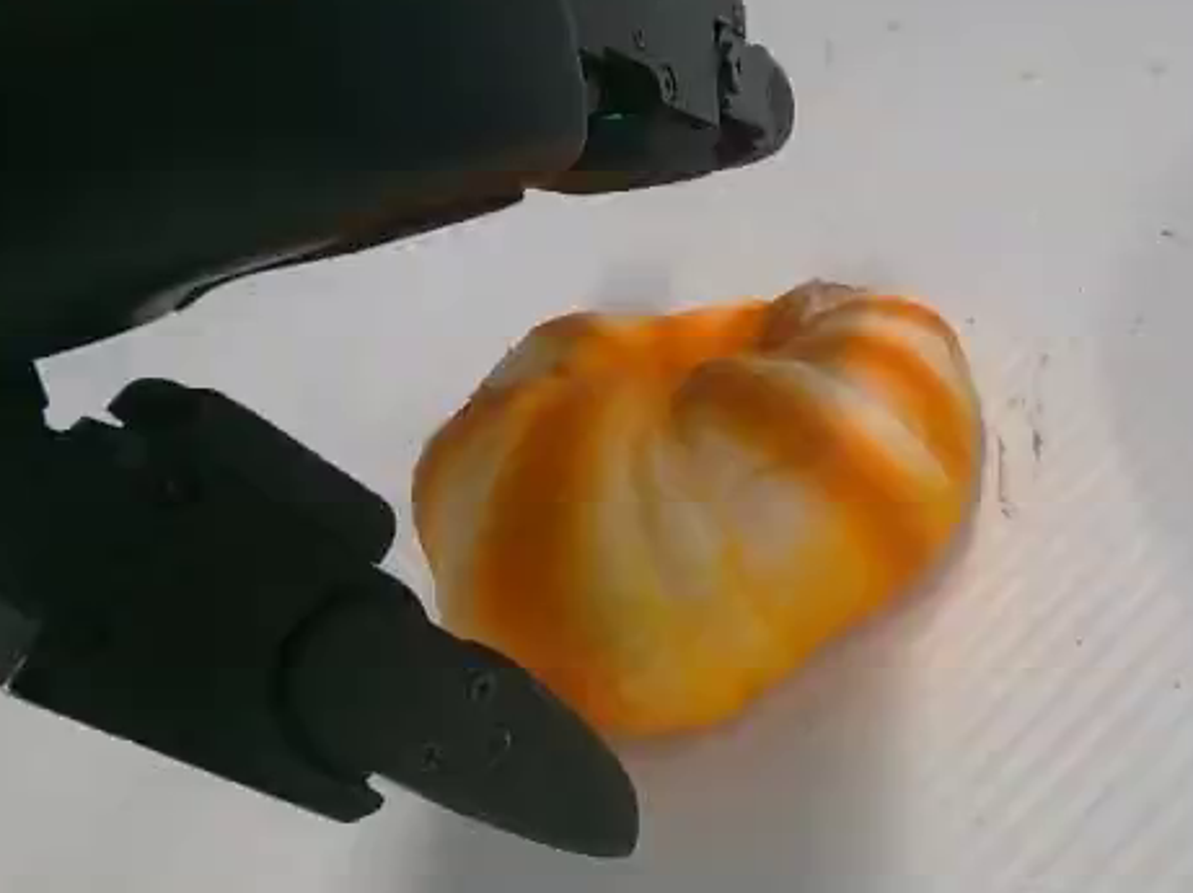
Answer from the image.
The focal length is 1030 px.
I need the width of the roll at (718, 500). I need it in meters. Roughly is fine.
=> 0.10 m
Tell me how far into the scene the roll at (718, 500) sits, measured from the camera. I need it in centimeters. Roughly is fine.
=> 17 cm
